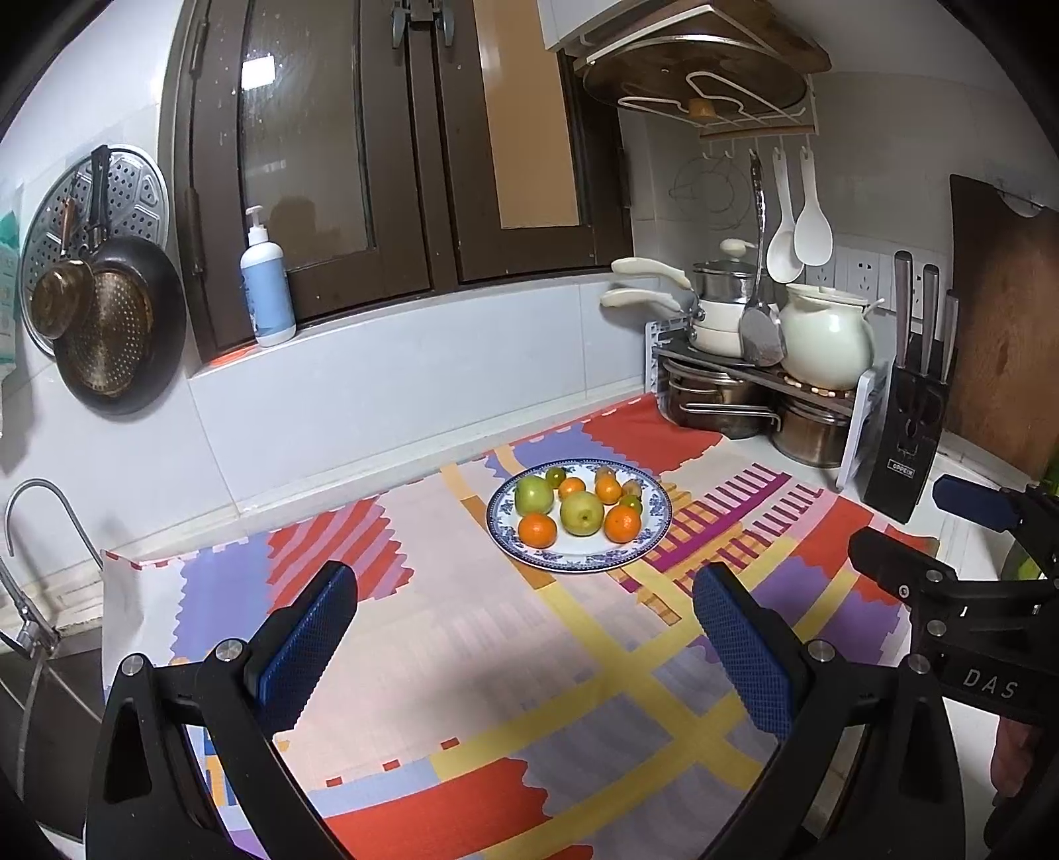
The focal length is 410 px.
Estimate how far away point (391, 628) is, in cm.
35.1
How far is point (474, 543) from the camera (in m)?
0.46
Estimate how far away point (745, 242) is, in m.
0.52
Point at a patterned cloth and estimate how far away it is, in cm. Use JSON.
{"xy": [494, 709], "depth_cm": 27.0}
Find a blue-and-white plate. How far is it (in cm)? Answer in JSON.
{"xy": [571, 554], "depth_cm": 41.8}
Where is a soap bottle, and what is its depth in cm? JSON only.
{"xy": [266, 288], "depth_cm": 39.9}
